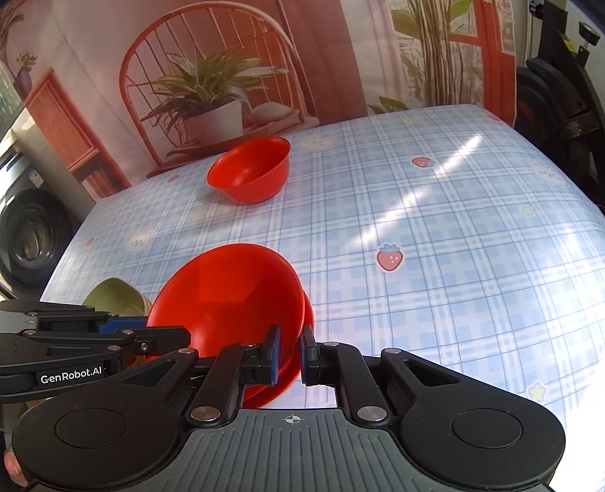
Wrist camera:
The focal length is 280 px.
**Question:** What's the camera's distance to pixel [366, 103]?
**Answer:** 53.1 centimeters

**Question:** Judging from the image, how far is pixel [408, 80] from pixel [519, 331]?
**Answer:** 53.8 centimeters

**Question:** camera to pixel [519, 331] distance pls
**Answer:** 16.5 centimeters

